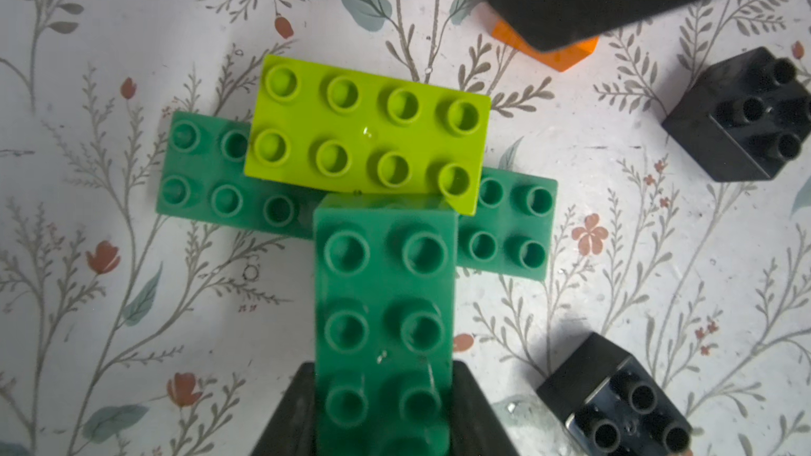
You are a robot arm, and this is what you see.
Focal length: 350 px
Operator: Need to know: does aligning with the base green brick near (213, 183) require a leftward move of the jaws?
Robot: Yes
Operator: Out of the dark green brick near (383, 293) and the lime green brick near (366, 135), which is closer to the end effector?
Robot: The dark green brick
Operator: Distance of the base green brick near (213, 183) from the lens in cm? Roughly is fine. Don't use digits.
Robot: Twelve centimetres
